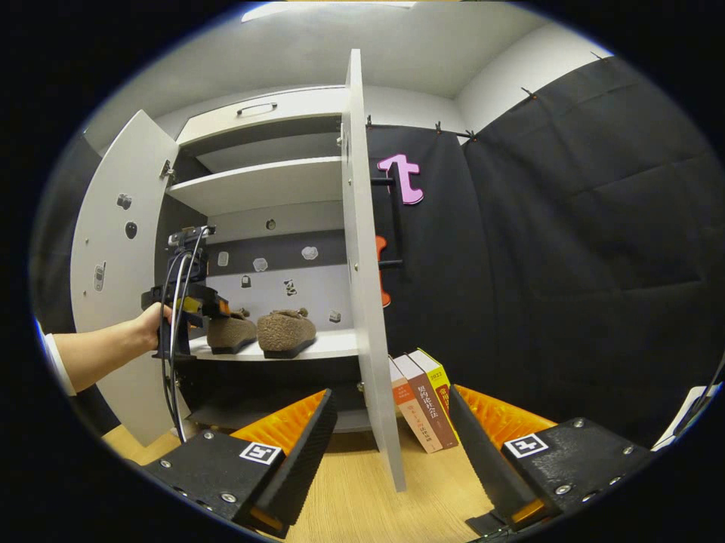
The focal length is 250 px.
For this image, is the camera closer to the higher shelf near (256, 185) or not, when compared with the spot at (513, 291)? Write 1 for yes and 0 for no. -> 1
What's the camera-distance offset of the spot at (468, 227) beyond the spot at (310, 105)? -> around 44.7 cm
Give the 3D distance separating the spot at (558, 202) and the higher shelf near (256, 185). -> around 91.4 cm
